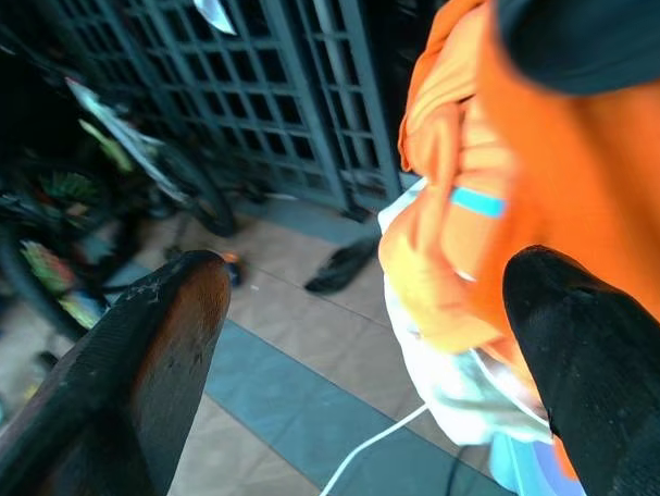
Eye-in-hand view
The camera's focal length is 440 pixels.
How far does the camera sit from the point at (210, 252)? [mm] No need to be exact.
94
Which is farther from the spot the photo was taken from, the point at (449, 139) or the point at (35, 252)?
point at (35, 252)
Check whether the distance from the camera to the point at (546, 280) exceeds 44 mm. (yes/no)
yes
